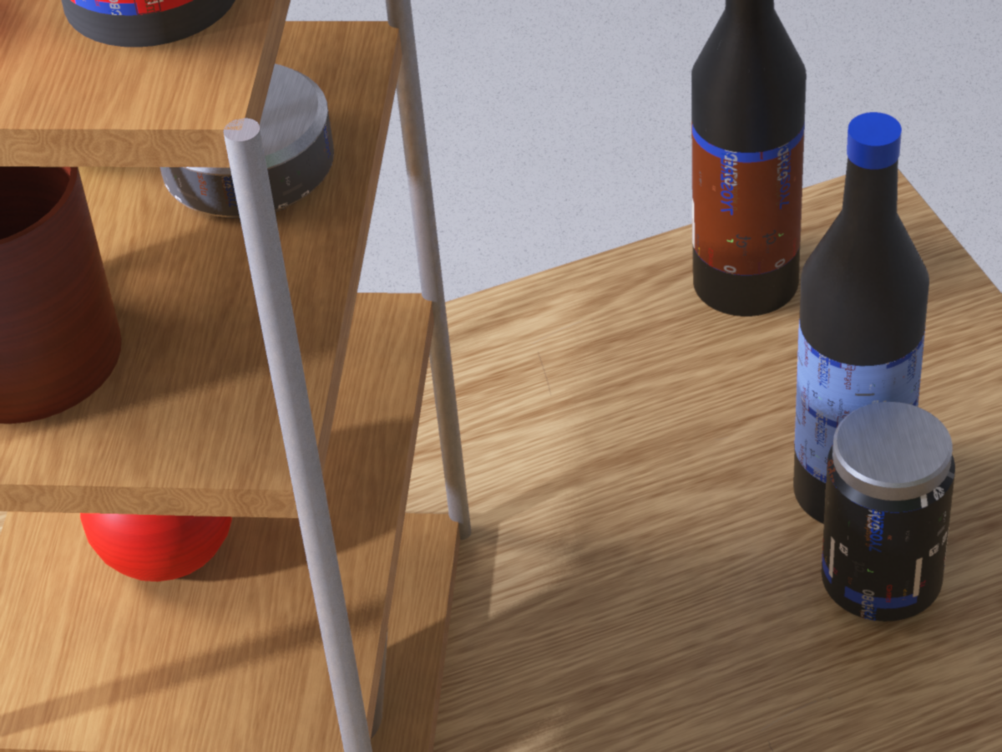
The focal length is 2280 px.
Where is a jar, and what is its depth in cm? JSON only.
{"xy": [887, 510], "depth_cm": 133.6}
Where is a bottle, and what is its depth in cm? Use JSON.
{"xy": [857, 307], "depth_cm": 133.4}
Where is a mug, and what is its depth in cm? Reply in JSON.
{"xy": [51, 296], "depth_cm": 96.8}
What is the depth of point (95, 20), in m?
0.86
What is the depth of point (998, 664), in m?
1.39
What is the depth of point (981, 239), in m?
2.67
